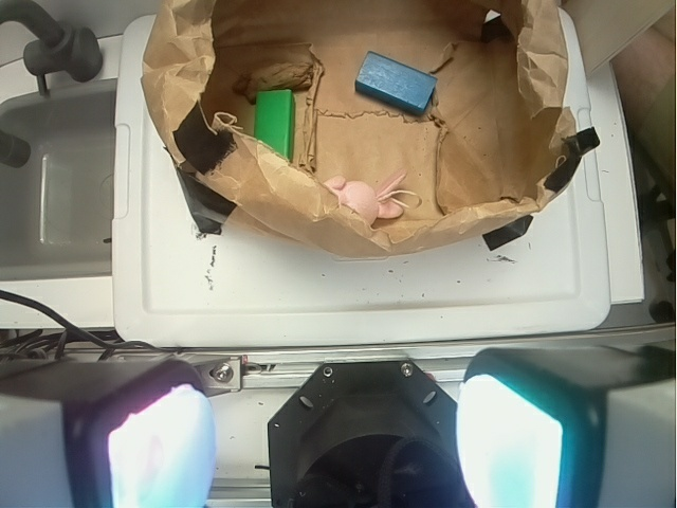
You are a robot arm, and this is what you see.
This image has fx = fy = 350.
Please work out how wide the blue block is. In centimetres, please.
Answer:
3.5 centimetres.
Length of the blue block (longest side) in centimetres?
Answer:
6.3 centimetres.
